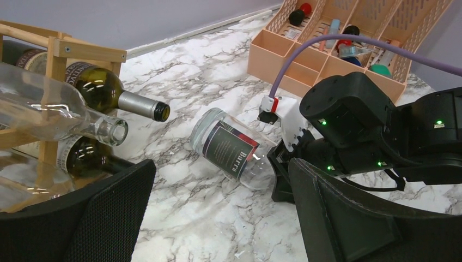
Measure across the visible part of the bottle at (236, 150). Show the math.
Real size ≈ 8.6 cm
Edges: (223, 172), (250, 129)
Size in the image = √((250 - 223)² + (172 - 129)²) = 51 px
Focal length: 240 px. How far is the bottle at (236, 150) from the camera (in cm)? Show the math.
Distance = focal length · real size / size in the image = 240 · 8.6 / 51 = 40.5 cm
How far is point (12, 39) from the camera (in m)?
0.337
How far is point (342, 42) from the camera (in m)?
0.617
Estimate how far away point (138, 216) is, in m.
0.122
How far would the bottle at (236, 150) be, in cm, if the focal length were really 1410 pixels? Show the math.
Distance = focal length · real size / size in the image = 1410 · 8.6 / 51 = 237.8 cm
